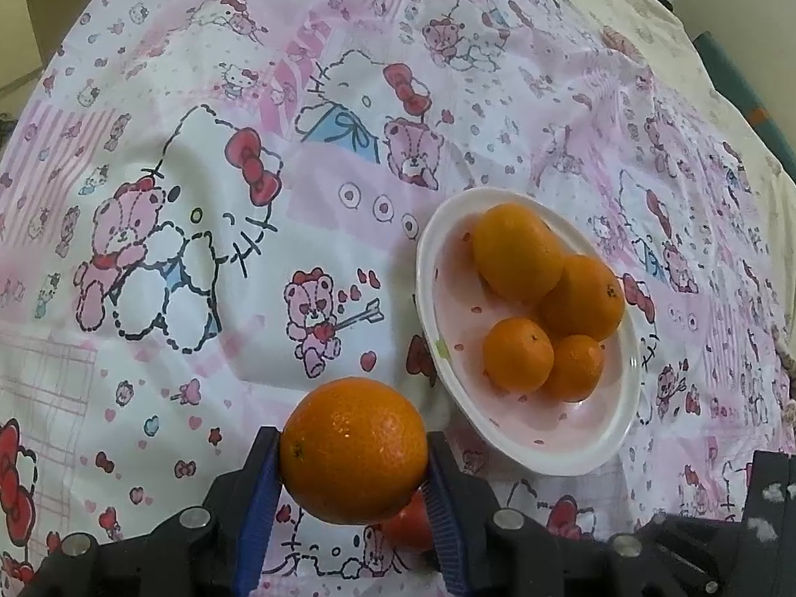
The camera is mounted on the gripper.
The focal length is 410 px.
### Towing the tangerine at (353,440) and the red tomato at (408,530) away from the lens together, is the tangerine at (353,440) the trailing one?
Yes.

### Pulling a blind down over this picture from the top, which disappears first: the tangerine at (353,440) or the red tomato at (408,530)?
The tangerine.

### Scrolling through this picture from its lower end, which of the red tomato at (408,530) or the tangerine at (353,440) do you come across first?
The red tomato.

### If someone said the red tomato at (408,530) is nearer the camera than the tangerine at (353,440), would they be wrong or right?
Wrong.

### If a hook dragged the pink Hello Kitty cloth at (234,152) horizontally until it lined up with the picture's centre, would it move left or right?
Right.

